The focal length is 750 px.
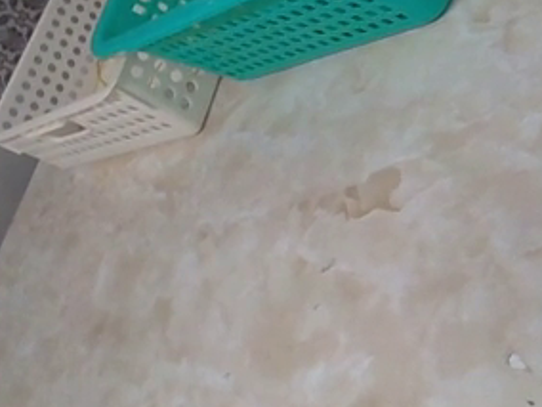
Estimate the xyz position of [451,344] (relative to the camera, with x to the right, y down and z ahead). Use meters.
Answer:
(0.075, 0.058, 0.318)

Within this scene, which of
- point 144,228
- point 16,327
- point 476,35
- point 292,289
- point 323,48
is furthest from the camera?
point 16,327

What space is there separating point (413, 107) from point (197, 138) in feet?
0.700

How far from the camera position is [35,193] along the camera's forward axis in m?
0.775

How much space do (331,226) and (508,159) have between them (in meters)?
0.110

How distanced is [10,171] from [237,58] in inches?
18.24

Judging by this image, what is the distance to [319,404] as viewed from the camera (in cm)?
36.1

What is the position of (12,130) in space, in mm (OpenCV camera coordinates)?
(-218, -62, 642)

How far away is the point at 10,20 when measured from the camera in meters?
0.871

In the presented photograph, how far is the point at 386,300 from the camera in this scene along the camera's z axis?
14.00 inches

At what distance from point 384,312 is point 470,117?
10.3cm

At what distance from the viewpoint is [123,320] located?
0.531 m

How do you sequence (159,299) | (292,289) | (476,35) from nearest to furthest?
(476,35) < (292,289) < (159,299)

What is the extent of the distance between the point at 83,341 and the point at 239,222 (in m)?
0.169

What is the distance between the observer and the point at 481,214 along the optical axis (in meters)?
0.333

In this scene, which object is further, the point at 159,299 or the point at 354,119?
the point at 159,299

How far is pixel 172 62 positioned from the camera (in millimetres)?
546

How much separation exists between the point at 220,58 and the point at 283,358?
0.205 meters

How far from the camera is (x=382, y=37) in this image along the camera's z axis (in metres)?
0.438

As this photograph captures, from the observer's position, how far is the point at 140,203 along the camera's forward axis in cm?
58.9

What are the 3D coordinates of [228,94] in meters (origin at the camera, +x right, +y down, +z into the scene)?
(-0.032, -0.082, 0.559)

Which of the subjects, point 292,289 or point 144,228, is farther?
point 144,228

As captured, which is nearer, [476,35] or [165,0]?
[476,35]
